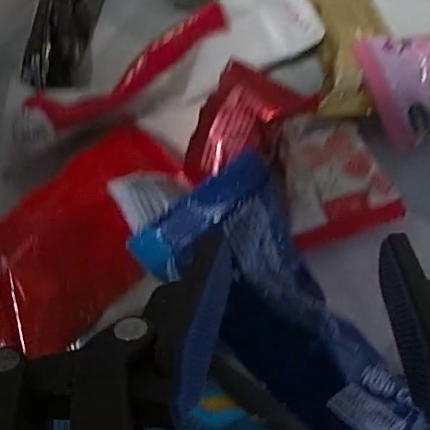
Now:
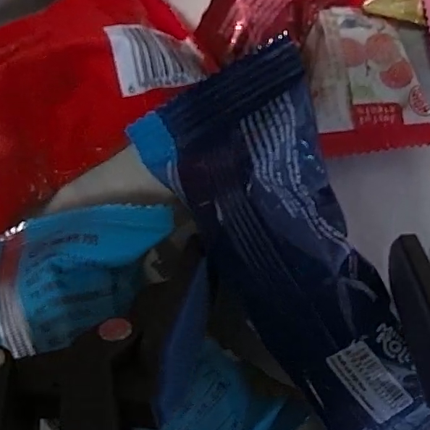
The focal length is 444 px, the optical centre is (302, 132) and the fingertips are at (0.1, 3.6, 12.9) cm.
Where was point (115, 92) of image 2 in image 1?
[128, 233]
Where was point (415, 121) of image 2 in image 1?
[381, 201]
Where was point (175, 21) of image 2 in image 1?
[167, 161]
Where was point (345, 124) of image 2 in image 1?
[319, 219]
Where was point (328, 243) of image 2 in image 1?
[311, 312]
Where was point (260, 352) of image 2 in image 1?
[274, 407]
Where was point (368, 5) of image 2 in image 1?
[321, 109]
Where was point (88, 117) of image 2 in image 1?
[114, 254]
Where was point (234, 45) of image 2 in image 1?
[216, 172]
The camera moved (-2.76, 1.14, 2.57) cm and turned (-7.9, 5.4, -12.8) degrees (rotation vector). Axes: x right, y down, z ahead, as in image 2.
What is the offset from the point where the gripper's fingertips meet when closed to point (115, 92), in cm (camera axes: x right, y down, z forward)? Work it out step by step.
Match in image 1: (128, 233)
Lens distortion: too large to triangulate
Depth by eye ≈ 12.3 cm
Right of the camera ≈ -5.6 cm
Down from the camera ≈ -1.2 cm
From the fingertips = (right, down, depth) - fingertips = (-5.6, -1.2, 12.3) - (0.1, 3.6, 12.9) = (-5.7, -4.8, -0.6) cm
Between the fingers? no
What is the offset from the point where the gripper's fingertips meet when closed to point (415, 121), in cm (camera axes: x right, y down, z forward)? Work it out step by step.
Match in image 1: (381, 201)
Lens distortion: small
With the camera's turn undone = (381, 201) rotated by (7.9, -5.4, 12.8) degrees = (328, 150)
Shift in x = 328 - 415 = -87 px
Pixels from centre = 328 - 302 = 26 px
Depth = (focal length × move right - pixels from centre × move ahead) / shift = (444 × (-2.76) - 26 × 2.57) / (-87) = (-1225.44 - 66.82) / (-87) = -1292.26 / (-87) = 14.9 cm
Right of the camera = (x - centre x) × depth / focal length = (415 - 302) × 14.9 / 444 = 3.8 cm
Down from the camera = (y - centre y) × depth / focal length = (121 - 132) × 14.9 / 444 = -0.4 cm
From the fingertips = (right, down, depth) - fingertips = (3.8, -0.4, 14.9) - (0.1, 3.6, 12.9) = (3.7, -4.0, 2.0) cm
Between the fingers? no
